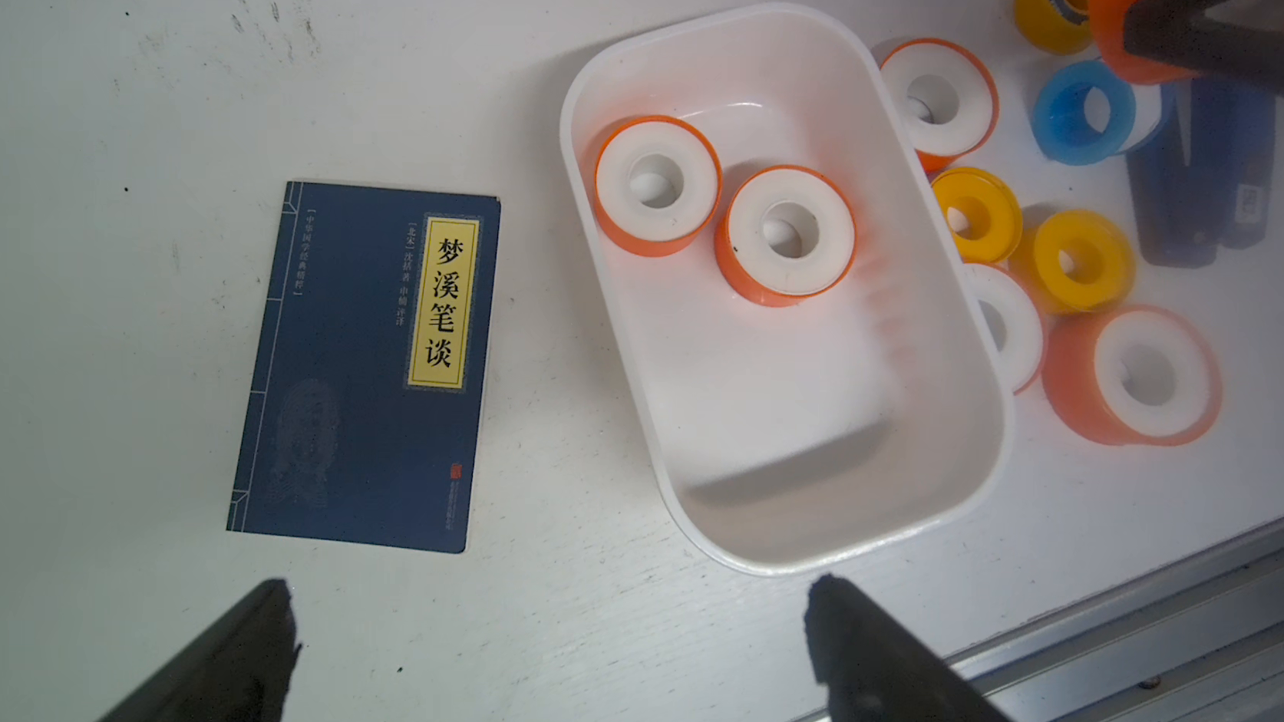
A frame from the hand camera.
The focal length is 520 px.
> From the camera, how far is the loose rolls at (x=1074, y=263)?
12.1 inches
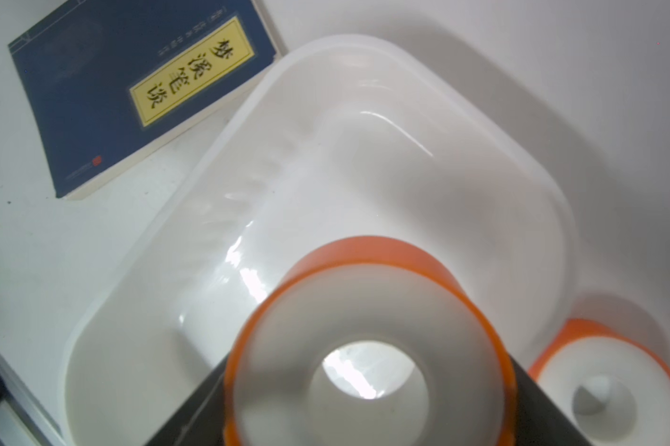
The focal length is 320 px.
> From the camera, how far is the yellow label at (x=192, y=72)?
8.6 inches
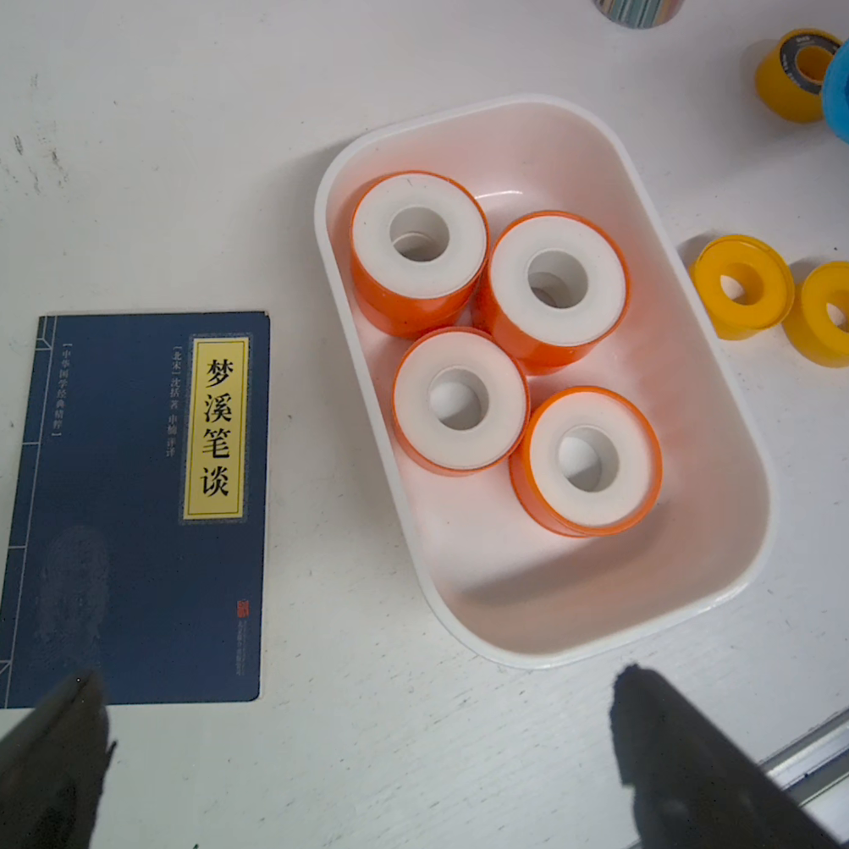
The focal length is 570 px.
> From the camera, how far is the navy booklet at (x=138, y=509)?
11.3 inches
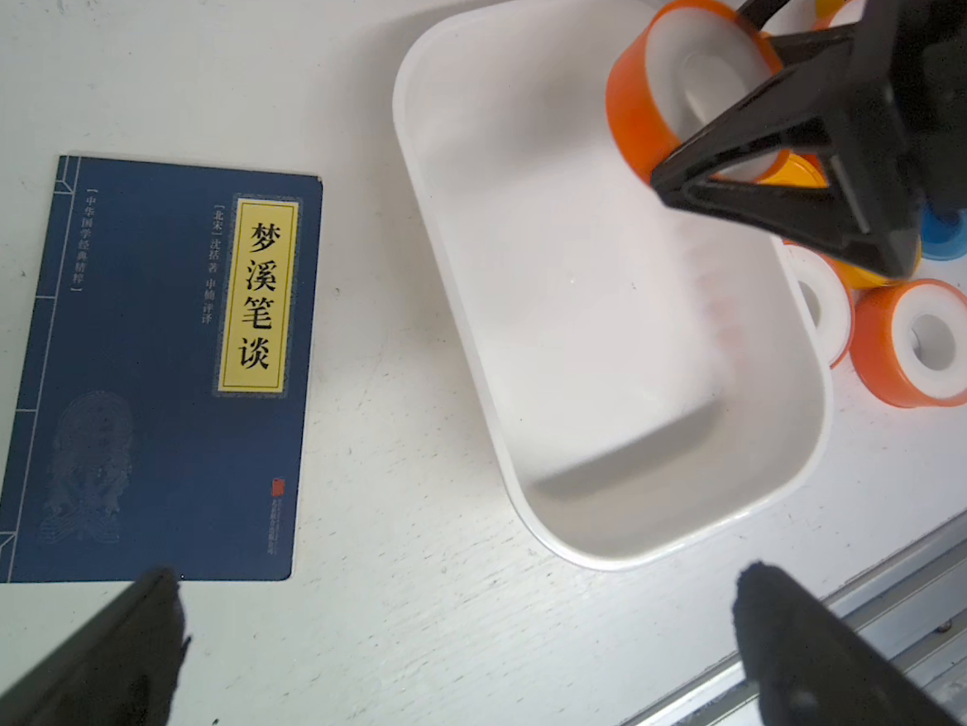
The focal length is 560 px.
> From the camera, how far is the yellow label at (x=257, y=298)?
10.9 inches
